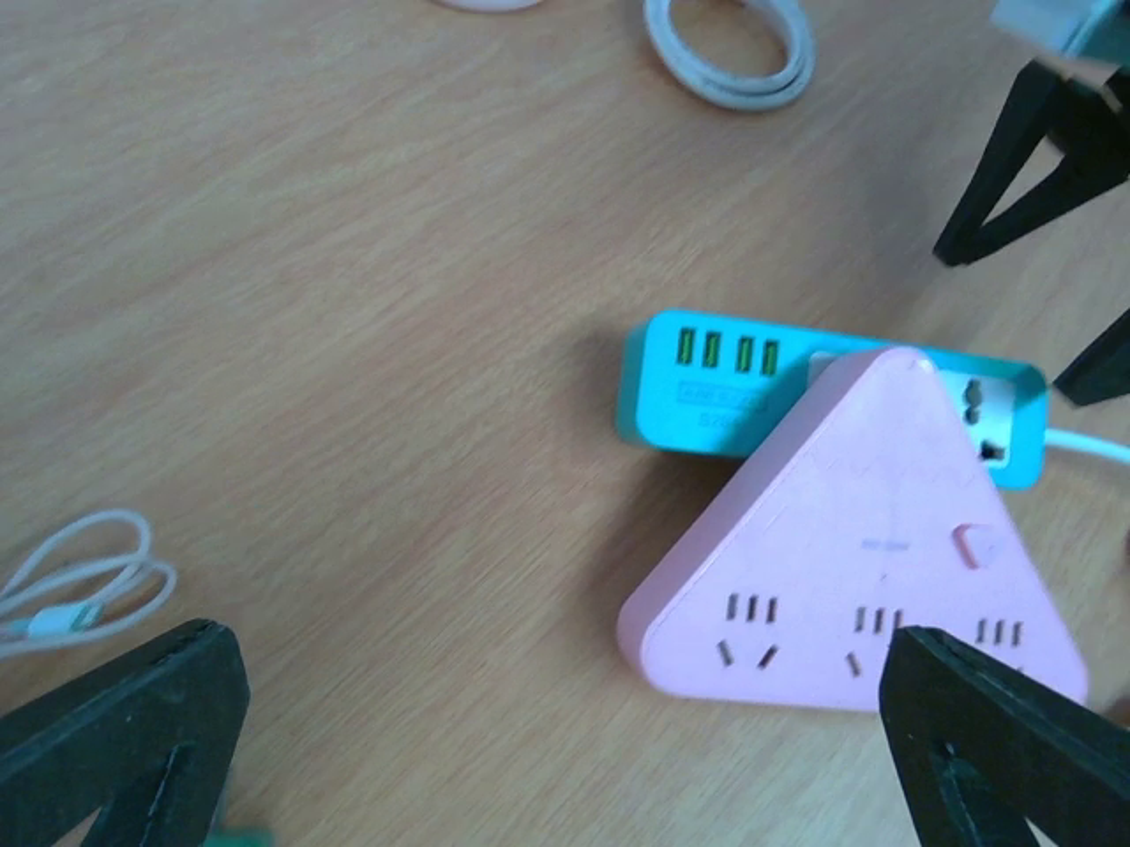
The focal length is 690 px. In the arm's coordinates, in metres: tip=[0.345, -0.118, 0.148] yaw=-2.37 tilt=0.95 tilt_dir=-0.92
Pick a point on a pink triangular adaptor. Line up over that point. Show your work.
Pink triangular adaptor: at (866, 524)
Spot straight below the gripper: (492, 728)
Error right in the image ≈ 0.109 m
Error up in the image ≈ 0.057 m
Image right, in the arm's axes = (cos(yaw), sin(yaw)) = (cos(-2.37), sin(-2.37)) = (-0.717, -0.697)
Image up, in the arm's axes = (-sin(yaw), cos(yaw)) = (0.697, -0.717)
Move = error right * image right + error up * image up = 0.109 * (-0.717, -0.697) + 0.057 * (0.697, -0.717) = (-0.038, -0.117) m
New position = tip + move = (0.345, -0.118) + (-0.038, -0.117) = (0.307, -0.235) m
Distance to move = sqrt((-0.038)^2 + (-0.117)^2) = 0.123 m
Lined up before the move (within 0.02 m)? 0.123 >= 0.02, so no
